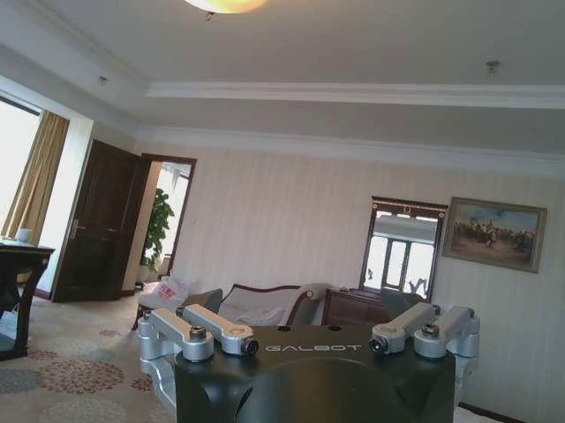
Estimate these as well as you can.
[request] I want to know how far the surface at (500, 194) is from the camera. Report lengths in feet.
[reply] About 11.0 feet
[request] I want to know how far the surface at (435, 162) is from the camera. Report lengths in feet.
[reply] About 11.8 feet
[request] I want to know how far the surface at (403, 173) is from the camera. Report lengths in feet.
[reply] About 12.1 feet
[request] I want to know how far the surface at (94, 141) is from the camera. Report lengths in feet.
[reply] About 13.7 feet
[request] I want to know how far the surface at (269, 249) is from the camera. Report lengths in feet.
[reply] About 13.3 feet
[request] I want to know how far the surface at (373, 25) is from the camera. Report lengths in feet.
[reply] About 7.0 feet
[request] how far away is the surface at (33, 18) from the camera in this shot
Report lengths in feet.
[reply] About 8.3 feet
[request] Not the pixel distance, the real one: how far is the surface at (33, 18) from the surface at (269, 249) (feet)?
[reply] About 9.5 feet
